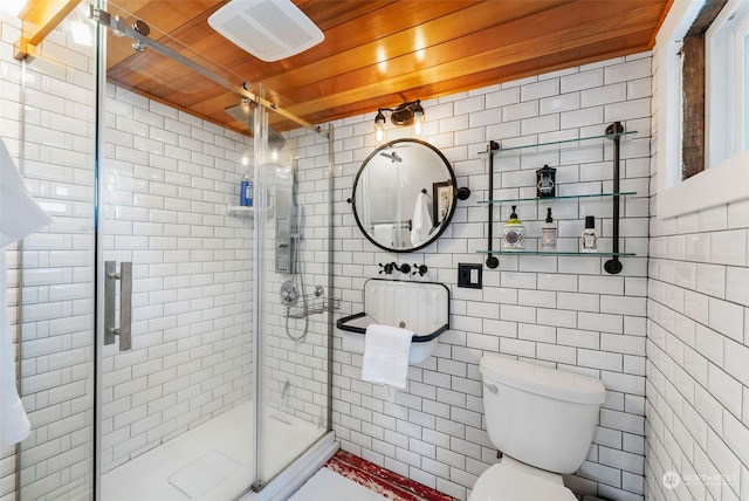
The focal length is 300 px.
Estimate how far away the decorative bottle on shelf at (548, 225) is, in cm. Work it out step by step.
Edges: (550, 207), (548, 250)
Physical size ≈ 20.0 cm
Size in the image = √((550 − 548)² + (250 − 207)²) = 43 px
Distance from the camera = focal length × physical size / size in the image = 300 × 20.0 / 43 = 139.5 cm
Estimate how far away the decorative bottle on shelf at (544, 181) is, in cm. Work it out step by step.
Edges: (545, 164), (545, 198)
Physical size ≈ 16.0 cm
Size in the image = 198 − 164 = 34 px
Distance from the camera = focal length × physical size / size in the image = 300 × 16.0 / 34 = 141.2 cm
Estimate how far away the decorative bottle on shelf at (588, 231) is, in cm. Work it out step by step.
Edges: (589, 215), (589, 252)
Physical size ≈ 15.9 cm
Size in the image = 252 − 215 = 37 px
Distance from the camera = focal length × physical size / size in the image = 300 × 15.9 / 37 = 128.9 cm
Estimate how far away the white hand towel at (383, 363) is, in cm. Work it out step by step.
Edges: (400, 327), (391, 402)
Physical size ≈ 37.6 cm
Size in the image = √((400 − 391)² + (402 − 327)²) = 76 px
Distance from the camera = focal length × physical size / size in the image = 300 × 37.6 / 76 = 148.4 cm
